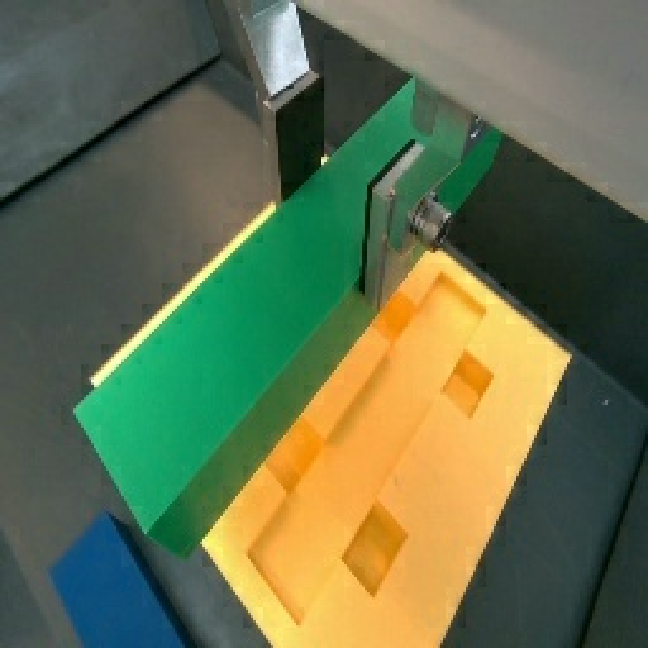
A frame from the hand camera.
Judging by eye, the point at (x=456, y=596) is 209 millimeters from the camera.
The camera sees the point at (x=441, y=393) at a depth of 257 millimeters.
From where the picture was taken, the point at (x=601, y=221) is about 277 millimeters away.
With the point at (x=348, y=279) set to zero depth, the point at (x=386, y=380) sits at 145 millimeters.
The photo places the point at (x=31, y=216) at a depth of 380 millimeters.
The point at (x=548, y=254) has a depth from the camera of 316 millimeters.
Between the point at (x=456, y=596) and the point at (x=386, y=380), the distance is 105 millimeters.
